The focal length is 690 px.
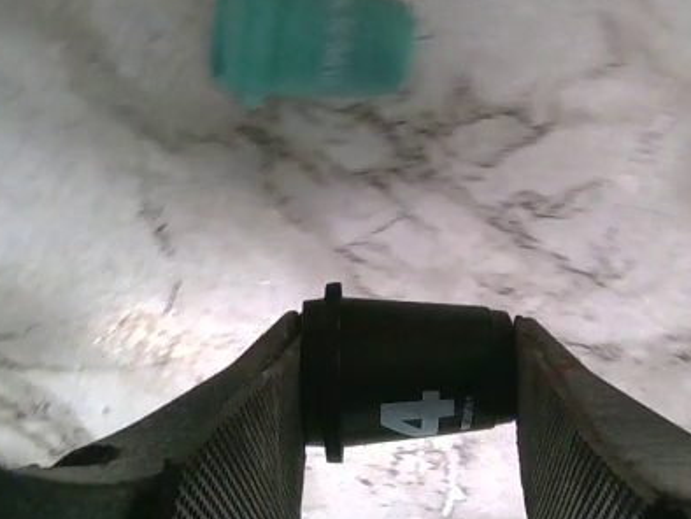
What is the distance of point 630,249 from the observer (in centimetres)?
20.9

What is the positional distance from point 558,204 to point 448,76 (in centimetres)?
5.2

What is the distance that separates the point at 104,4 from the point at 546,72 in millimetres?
117

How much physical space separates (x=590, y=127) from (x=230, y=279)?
113 millimetres

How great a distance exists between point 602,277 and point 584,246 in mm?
13

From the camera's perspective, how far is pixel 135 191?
0.614 feet

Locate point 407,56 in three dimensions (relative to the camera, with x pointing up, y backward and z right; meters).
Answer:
(0.048, -0.162, 0.015)

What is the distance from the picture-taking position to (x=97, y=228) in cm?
18.9

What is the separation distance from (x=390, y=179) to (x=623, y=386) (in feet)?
0.359

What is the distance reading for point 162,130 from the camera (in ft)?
0.601

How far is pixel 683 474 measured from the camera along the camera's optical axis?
0.064 metres

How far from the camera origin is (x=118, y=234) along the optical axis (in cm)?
19.0

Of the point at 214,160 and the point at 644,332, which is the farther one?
the point at 644,332

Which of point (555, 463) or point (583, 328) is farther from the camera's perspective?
point (583, 328)

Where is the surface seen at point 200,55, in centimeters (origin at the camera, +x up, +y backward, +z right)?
(5.2, -17.8, -3.6)

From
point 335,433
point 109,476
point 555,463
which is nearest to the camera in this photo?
point 109,476

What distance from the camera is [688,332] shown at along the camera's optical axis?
22.2 cm

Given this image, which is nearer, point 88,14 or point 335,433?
point 335,433

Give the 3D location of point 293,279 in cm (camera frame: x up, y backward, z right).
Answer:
(-0.6, -20.0, -1.4)

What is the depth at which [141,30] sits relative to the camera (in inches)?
6.89

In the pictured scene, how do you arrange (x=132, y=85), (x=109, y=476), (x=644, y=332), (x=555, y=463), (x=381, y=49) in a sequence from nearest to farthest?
(x=109, y=476) → (x=555, y=463) → (x=381, y=49) → (x=132, y=85) → (x=644, y=332)

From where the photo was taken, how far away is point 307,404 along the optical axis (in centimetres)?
13.0

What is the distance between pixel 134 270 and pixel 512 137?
112mm
